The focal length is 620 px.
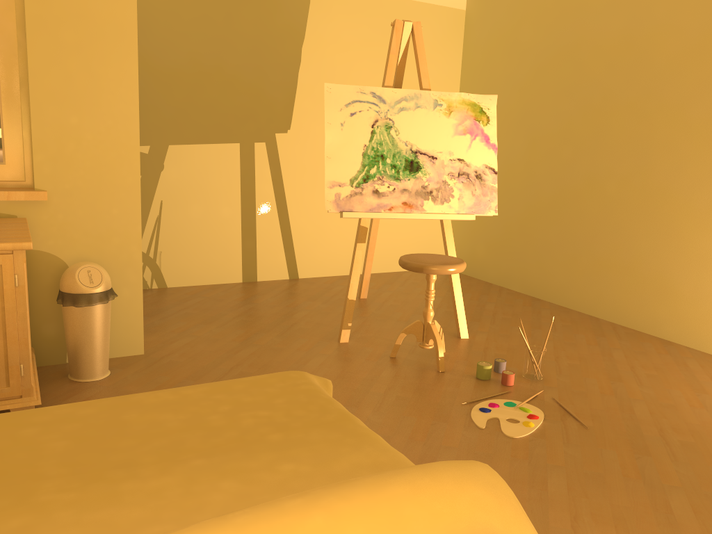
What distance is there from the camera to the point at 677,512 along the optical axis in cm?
200

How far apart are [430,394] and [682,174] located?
7.16 ft

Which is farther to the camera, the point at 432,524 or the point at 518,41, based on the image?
the point at 518,41

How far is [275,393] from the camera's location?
1.72 meters

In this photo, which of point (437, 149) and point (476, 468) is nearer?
point (476, 468)

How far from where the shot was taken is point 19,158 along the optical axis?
2849mm

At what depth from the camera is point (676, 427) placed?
8.59 ft

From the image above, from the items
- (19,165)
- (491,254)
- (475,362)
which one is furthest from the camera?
(491,254)

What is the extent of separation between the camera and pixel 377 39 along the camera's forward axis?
502cm

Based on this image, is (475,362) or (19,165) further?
(475,362)

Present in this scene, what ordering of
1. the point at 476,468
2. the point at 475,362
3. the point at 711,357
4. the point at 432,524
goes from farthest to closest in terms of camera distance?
the point at 711,357 → the point at 475,362 → the point at 476,468 → the point at 432,524

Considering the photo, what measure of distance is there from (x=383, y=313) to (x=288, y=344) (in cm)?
93

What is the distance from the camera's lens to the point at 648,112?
12.8 ft

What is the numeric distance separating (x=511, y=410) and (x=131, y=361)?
1.85 m

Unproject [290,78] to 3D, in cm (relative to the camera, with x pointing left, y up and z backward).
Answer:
(50, 145, -472)

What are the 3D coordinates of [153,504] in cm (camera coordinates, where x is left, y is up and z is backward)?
(39, -45, -118)

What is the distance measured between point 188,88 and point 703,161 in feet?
11.1

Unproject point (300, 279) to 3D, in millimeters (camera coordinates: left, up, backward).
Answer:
(461, -100, -5076)

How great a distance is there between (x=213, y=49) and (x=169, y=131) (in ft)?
2.19

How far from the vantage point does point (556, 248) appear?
4.63 metres

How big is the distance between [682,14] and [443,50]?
208 cm

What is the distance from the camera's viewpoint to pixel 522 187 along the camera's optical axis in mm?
4898

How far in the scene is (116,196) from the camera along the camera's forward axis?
2.97 metres
